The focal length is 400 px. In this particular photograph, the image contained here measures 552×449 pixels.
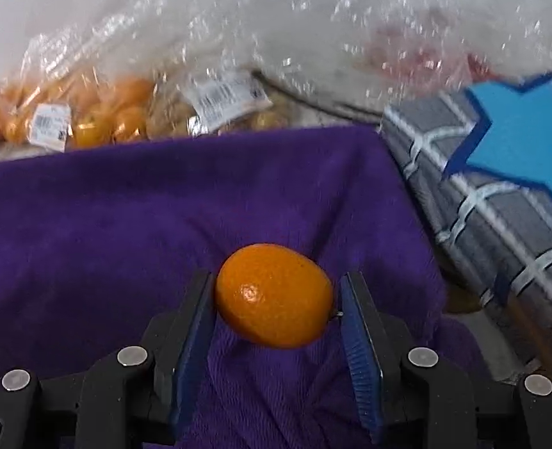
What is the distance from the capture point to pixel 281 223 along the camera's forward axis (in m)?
0.214

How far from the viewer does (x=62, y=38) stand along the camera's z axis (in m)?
0.303

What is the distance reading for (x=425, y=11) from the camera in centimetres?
27.9

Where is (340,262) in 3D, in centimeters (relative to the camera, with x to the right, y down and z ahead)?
(3.3, 2.0, 19.7)

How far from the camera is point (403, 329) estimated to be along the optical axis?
92mm

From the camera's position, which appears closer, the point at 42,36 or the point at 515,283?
the point at 515,283

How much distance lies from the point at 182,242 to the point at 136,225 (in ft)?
0.121

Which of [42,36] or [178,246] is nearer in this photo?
[178,246]

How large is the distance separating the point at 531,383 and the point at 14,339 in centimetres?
23.1

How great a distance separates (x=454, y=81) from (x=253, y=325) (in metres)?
0.227

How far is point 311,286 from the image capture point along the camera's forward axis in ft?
0.342

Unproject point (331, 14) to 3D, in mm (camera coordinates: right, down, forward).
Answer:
(46, -173, 291)

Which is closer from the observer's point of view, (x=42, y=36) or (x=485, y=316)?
(x=485, y=316)

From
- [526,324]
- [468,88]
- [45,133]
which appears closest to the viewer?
[526,324]

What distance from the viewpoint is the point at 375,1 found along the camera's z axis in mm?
285

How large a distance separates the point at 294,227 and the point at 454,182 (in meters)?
0.085

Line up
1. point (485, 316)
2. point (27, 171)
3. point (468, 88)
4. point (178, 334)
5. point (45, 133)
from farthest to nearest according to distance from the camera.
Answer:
point (45, 133), point (27, 171), point (468, 88), point (485, 316), point (178, 334)

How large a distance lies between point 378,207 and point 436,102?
75mm

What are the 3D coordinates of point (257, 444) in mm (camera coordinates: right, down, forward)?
(-7, 89, 141)

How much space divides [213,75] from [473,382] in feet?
0.863

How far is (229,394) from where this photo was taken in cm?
15.6

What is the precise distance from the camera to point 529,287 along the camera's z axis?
135 mm

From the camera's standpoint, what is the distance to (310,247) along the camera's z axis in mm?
200
